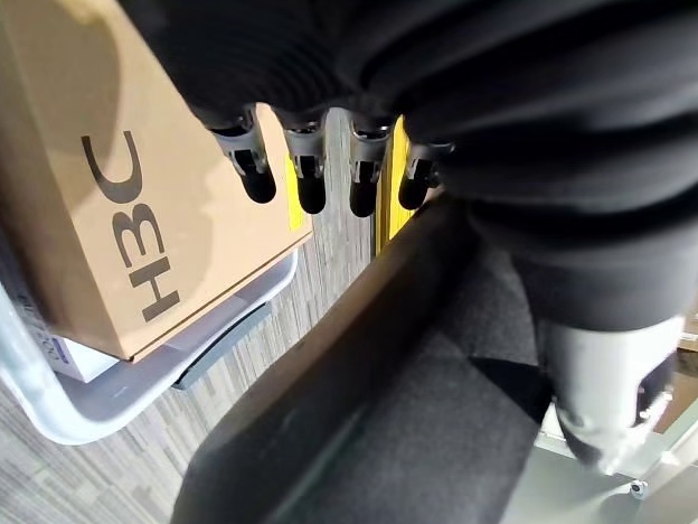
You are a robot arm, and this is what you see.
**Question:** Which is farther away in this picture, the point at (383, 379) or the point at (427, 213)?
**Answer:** the point at (427, 213)

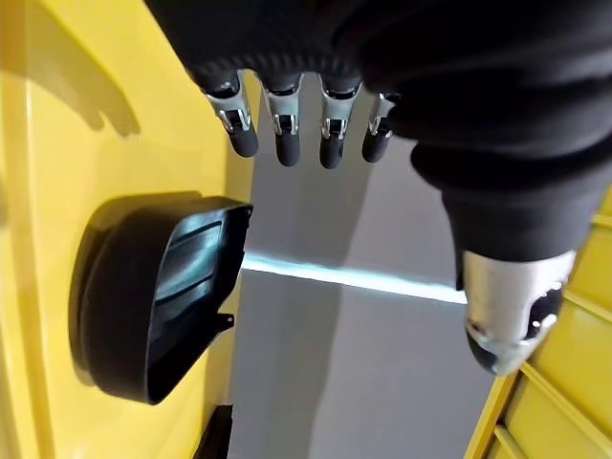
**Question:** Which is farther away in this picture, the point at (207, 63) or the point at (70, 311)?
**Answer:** the point at (70, 311)

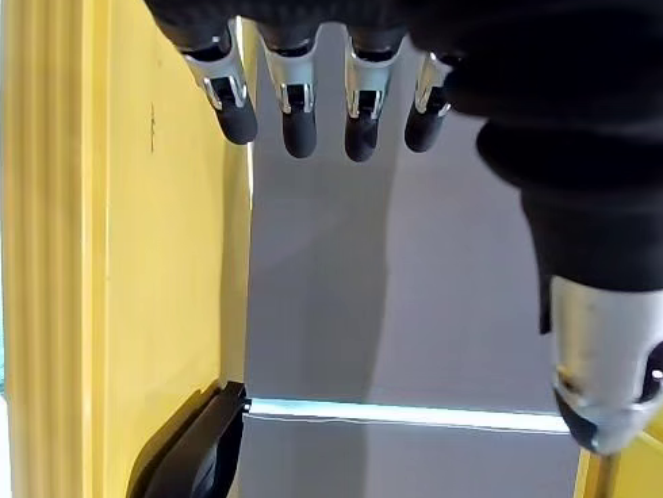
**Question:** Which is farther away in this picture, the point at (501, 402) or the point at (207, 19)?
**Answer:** the point at (501, 402)

